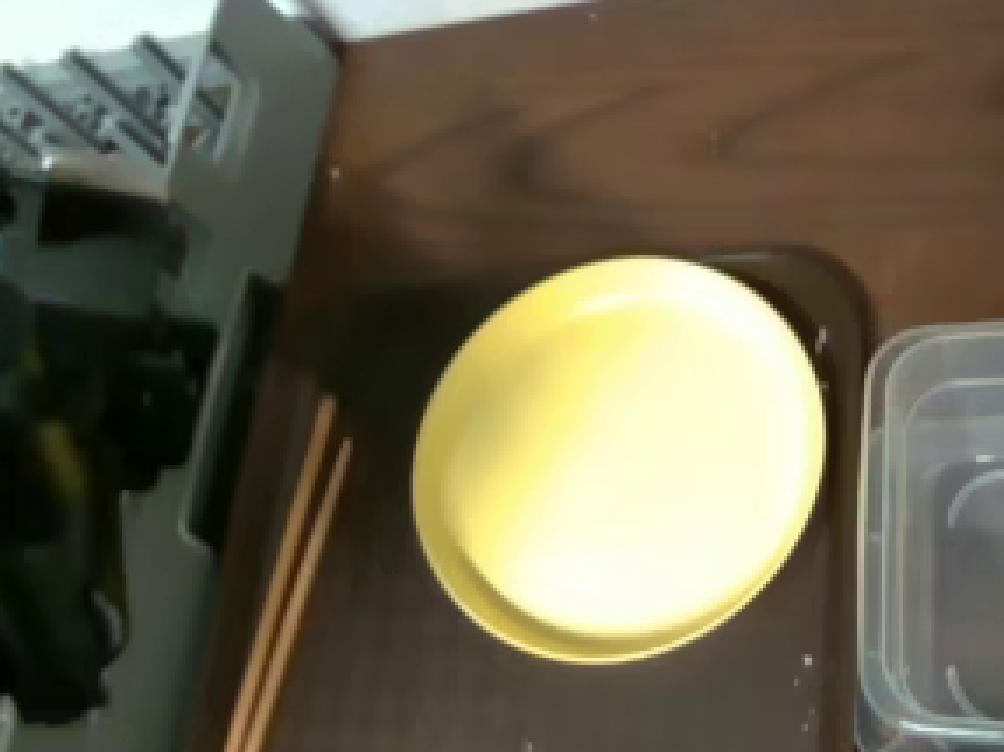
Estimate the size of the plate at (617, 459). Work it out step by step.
Actual span ≈ 18.6 cm
Edge pixels: (414, 461), (820, 461)
Span in pixels = 820 - 414 = 406 px
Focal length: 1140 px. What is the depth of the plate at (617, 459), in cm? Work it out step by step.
Distance from the camera = focal length * actual span / span in pixels = 1140 * 18.6 / 406 = 52.2 cm
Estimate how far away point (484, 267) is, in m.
0.581
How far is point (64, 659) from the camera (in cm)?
33.5
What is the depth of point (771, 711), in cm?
44.0
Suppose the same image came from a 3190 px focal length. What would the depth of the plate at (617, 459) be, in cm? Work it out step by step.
Distance from the camera = focal length * actual span / span in pixels = 3190 * 18.6 / 406 = 146.1 cm
